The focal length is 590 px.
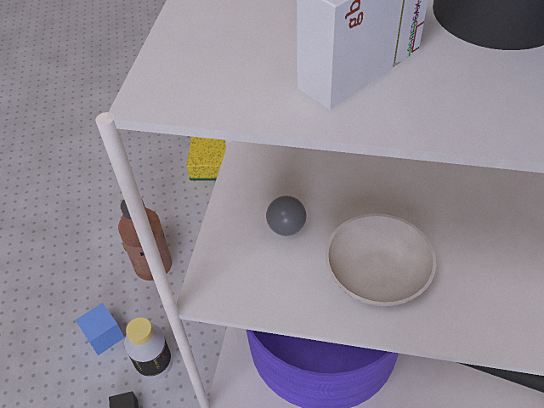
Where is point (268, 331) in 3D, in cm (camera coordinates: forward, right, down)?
(53.0, -0.3, 11.4)

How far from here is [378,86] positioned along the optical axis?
36.0cm

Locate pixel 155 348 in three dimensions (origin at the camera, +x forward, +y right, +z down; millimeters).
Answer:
(710, -141, 174)

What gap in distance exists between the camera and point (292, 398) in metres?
0.711

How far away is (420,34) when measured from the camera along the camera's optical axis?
368 millimetres

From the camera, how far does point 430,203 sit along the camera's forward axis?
609mm

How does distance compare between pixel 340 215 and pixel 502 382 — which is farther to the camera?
pixel 502 382

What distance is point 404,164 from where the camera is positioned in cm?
64.4

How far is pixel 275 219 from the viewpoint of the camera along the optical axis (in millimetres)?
564

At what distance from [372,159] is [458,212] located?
0.110 meters

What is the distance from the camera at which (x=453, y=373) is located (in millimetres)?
746

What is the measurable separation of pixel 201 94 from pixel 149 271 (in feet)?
1.706

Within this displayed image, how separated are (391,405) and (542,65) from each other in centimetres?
48.7

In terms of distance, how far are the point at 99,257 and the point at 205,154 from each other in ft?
0.768

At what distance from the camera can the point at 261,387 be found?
74.3 centimetres
